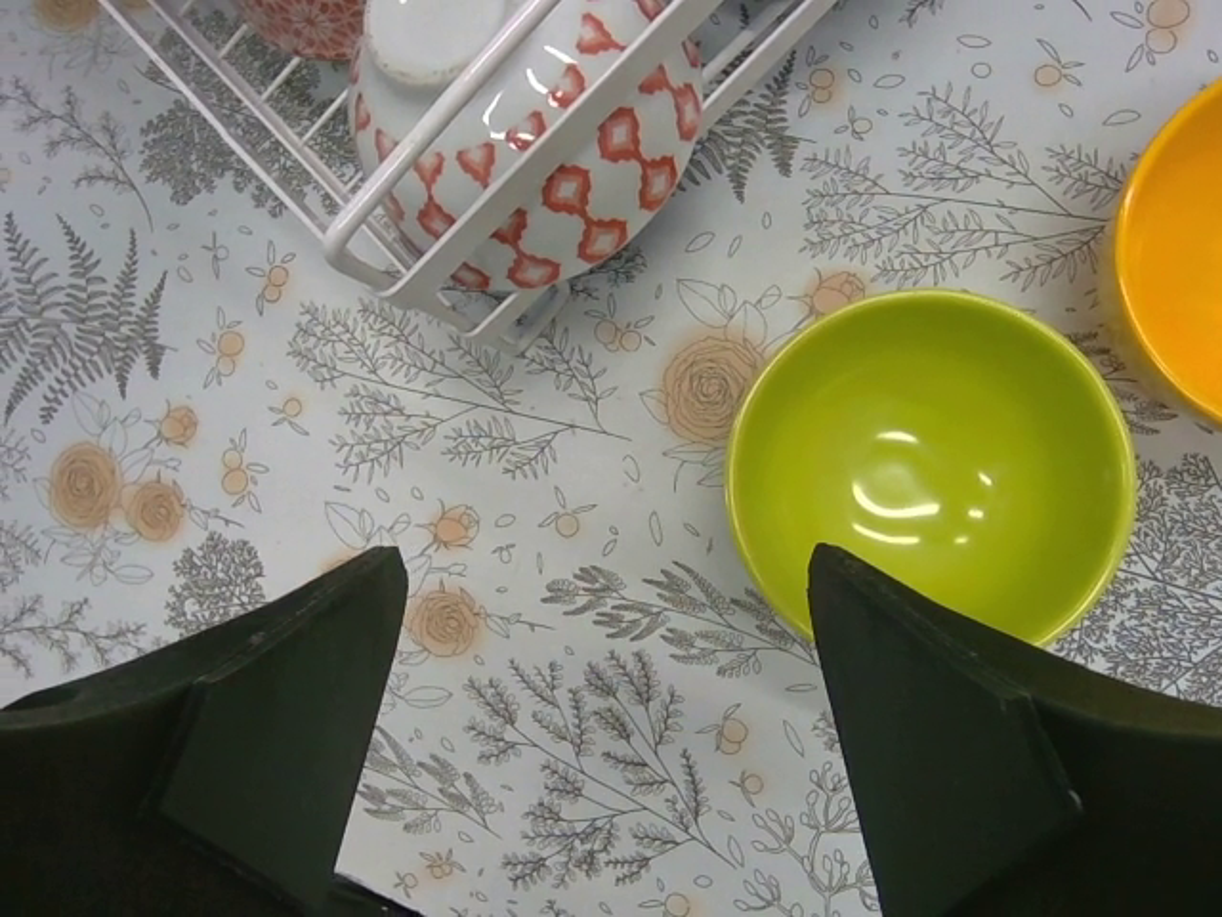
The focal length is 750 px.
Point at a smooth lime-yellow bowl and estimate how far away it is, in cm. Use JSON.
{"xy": [930, 434], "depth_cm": 23.8}
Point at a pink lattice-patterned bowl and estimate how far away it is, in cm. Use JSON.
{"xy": [600, 199], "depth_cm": 21.5}
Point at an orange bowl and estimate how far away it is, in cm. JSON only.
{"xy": [1169, 224], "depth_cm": 23.7}
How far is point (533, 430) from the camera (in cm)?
29.9
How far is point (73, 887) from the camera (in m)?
0.062
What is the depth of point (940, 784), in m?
0.089
